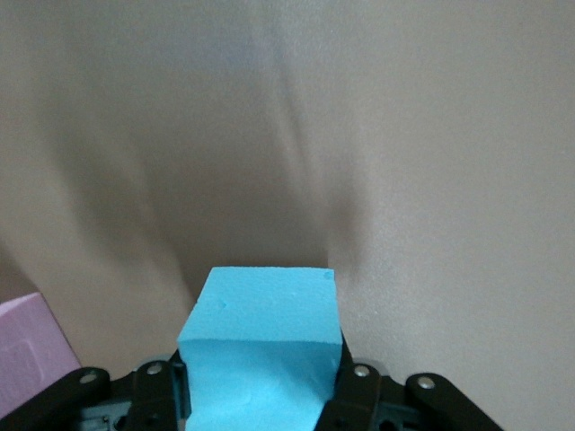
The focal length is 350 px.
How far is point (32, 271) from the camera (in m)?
0.180
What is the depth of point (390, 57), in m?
0.151
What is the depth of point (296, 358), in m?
0.118
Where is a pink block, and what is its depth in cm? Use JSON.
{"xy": [37, 355], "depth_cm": 17.1}
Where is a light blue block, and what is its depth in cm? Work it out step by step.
Pixel: (260, 338)
Endpoints: (180, 348), (340, 348)
Size in pixels = 340 - 180 = 160 px
Real size ~ 5.4 cm
Distance = focal length * real size / size in pixels = 350 * 5.4 / 160 = 11.8 cm
